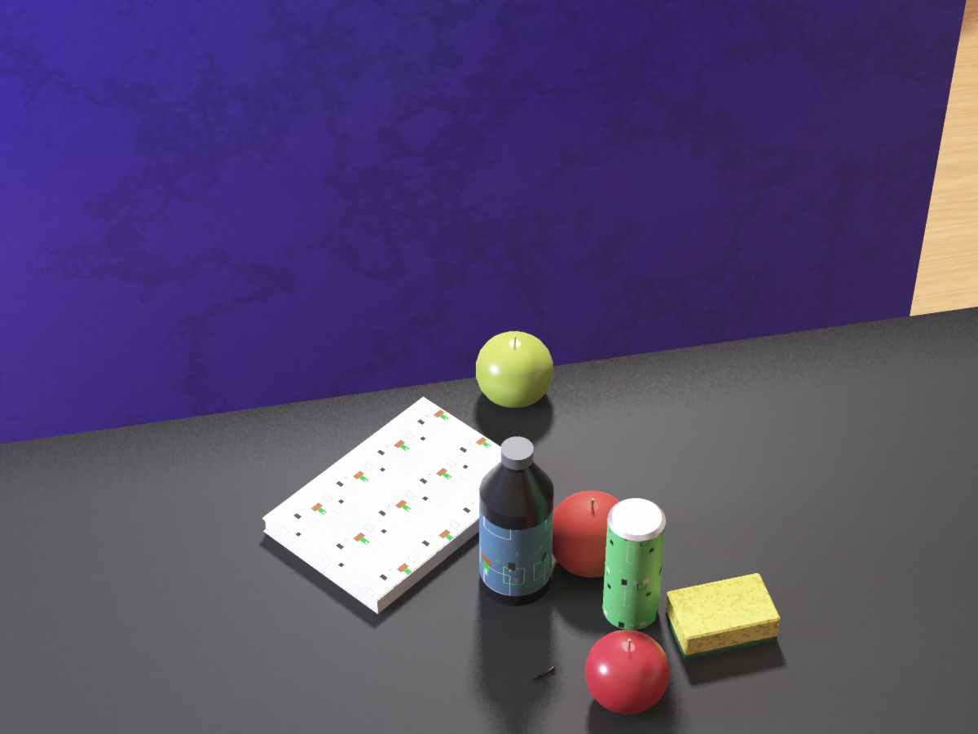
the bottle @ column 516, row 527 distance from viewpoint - 6.7 ft.
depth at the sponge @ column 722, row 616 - 6.8 ft.
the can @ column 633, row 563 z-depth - 6.7 ft.
